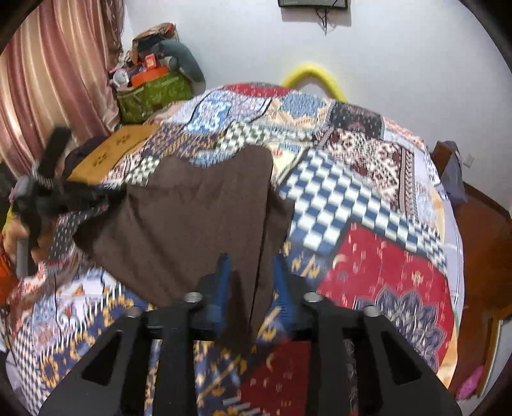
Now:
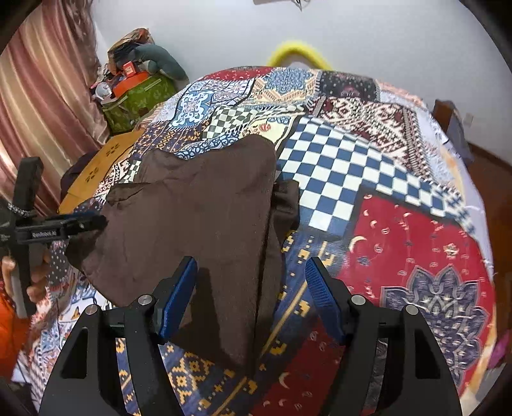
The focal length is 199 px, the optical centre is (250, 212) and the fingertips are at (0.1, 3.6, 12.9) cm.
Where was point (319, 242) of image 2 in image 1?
[309, 258]
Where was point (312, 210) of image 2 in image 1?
[307, 232]
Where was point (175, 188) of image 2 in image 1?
[185, 194]
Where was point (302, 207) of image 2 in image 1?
[299, 229]
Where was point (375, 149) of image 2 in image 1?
[367, 187]
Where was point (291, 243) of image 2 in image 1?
[287, 256]
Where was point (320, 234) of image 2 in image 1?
[311, 252]
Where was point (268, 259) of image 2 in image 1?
[263, 262]
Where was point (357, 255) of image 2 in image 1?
[338, 272]
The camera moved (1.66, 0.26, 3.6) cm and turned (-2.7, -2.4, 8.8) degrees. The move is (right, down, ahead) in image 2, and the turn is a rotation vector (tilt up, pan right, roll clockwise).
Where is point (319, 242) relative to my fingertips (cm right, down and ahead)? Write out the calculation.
Same point in image 1: (309, 258)
Lens distortion: small
With the camera's turn undone = (309, 258) rotated by (2.7, 2.4, -8.8) degrees = (323, 239)
Shift in x = 323 - 319 = 4 px, too small to triangulate
Depth ≈ 13.7 cm
Right of the camera ≈ 5.1 cm
Down from the camera ≈ 2.2 cm
Offset = (right, down, depth) - fingertips = (5.1, 2.2, 13.7) - (0.1, 3.6, 12.9) = (5.0, -1.4, 0.8) cm
If I closed now, would that point be between the fingertips? maybe
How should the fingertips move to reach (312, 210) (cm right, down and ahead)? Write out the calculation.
Same point in image 1: (307, 232)
Lens distortion: small
With the camera's turn undone = (307, 232) rotated by (2.7, 2.4, -8.8) degrees = (318, 213)
Shift in x = 318 - 312 = 6 px, too small to triangulate
Depth ≈ 15.1 cm
Right of the camera ≈ 4.9 cm
Down from the camera ≈ -0.2 cm
Offset = (right, down, depth) - fingertips = (4.9, -0.2, 15.1) - (0.1, 3.6, 12.9) = (4.8, -3.8, 2.2) cm
If I closed now, would that point be between the fingertips? no
